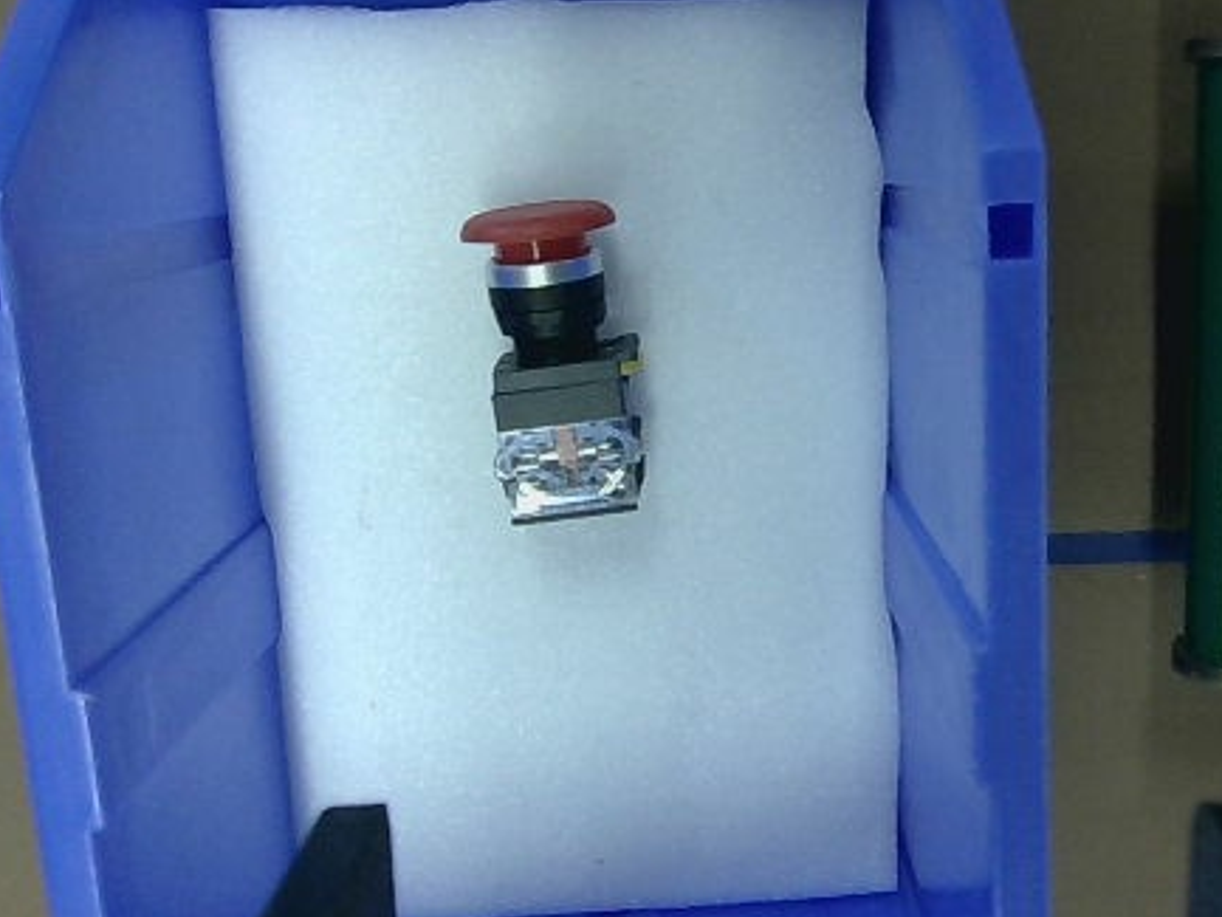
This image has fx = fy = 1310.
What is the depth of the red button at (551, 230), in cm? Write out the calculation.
Real size ≈ 3.4 cm
Opposite edges: (464, 240), (607, 224)
Size in pixels = √((607 - 464)² + (240 - 224)²) = 144 px
Depth = focal length · real size / size in pixels = 1310 · 3.4 / 144 = 30.9 cm
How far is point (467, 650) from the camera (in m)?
0.365
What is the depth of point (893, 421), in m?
0.348
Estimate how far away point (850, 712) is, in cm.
36.7
